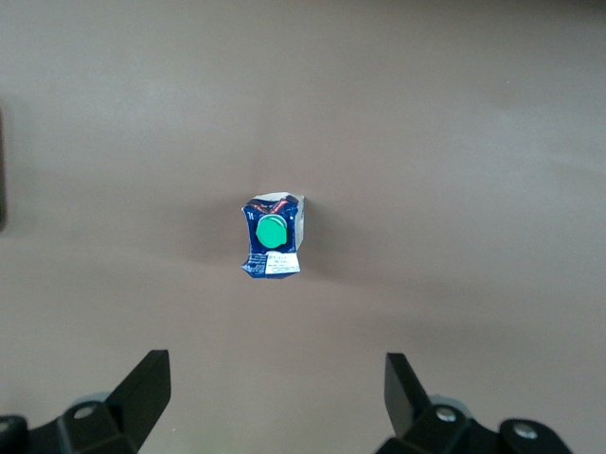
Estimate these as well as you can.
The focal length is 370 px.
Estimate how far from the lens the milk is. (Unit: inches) 14.7
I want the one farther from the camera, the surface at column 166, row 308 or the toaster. Not in the image.
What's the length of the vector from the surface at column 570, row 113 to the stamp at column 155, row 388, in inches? Not found.
